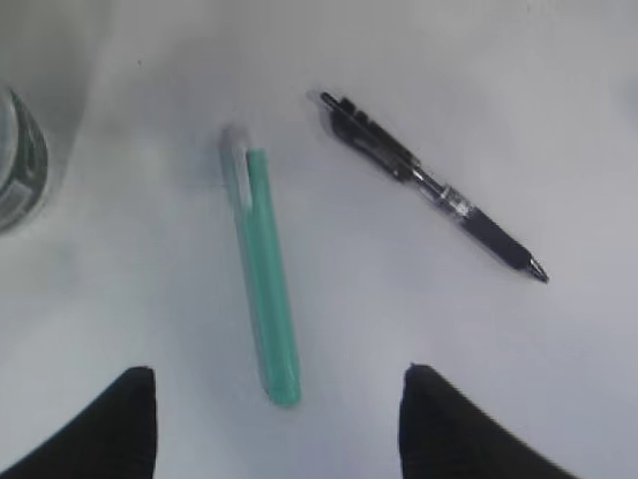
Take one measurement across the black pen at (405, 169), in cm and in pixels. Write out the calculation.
Physical span ~ 14.7 cm
Edge pixels: (319, 99), (542, 282)
Apparent span = sqrt((542 - 319)**2 + (282 - 99)**2) = 288 px
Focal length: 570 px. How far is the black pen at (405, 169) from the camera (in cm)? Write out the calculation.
Depth = focal length * physical span / apparent span = 570 * 14.7 / 288 = 29.1 cm
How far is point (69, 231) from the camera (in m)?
0.246
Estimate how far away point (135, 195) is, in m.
0.253
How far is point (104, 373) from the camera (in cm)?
24.8
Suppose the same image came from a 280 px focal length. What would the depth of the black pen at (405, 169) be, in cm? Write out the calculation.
Depth = focal length * physical span / apparent span = 280 * 14.7 / 288 = 14.3 cm
